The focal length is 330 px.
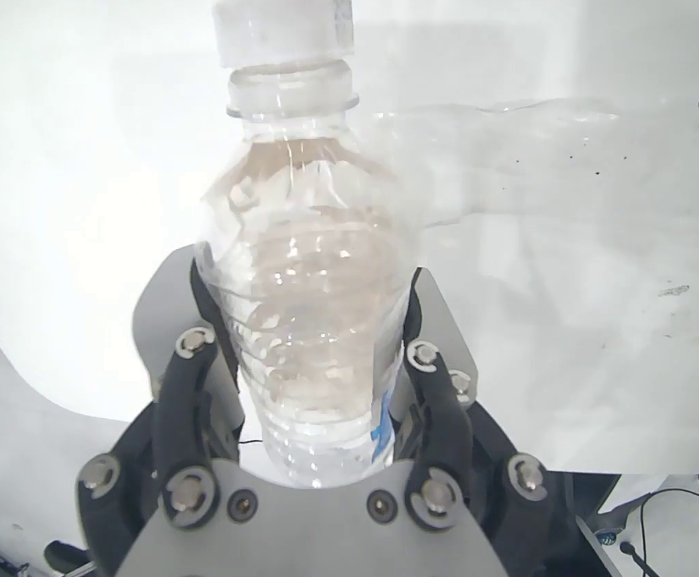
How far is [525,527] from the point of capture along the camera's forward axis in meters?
0.07

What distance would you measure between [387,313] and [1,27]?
0.20m

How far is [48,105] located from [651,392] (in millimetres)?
344

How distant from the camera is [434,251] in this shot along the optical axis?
0.15 m

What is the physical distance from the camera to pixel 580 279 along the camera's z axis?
0.16m

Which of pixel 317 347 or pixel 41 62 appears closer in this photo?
pixel 317 347

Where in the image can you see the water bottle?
(300, 218)

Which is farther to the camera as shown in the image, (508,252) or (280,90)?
(508,252)

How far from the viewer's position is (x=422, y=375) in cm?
8.8

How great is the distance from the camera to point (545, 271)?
155 millimetres

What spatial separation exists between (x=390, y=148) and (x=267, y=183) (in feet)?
0.23

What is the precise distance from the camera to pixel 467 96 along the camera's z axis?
11.9cm

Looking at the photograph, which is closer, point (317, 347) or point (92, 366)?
point (317, 347)

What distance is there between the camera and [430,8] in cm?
10.5

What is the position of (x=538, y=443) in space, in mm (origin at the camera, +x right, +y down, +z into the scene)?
(122, 100, 222)

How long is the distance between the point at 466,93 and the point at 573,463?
24.5cm

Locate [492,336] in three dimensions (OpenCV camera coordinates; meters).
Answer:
(0.074, 0.025, 0.178)

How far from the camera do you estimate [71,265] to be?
0.582ft
